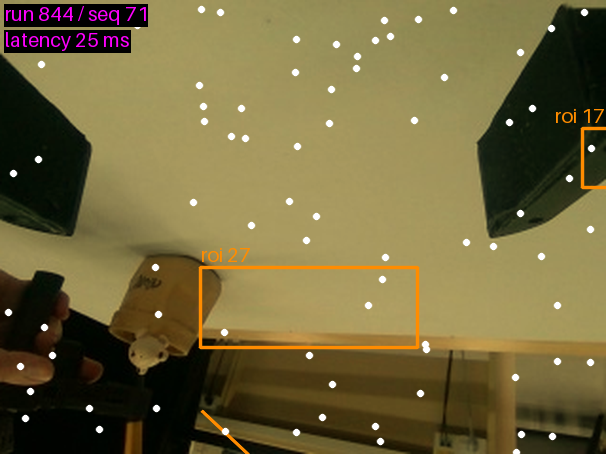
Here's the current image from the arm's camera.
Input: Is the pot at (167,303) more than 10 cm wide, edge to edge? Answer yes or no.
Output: No.
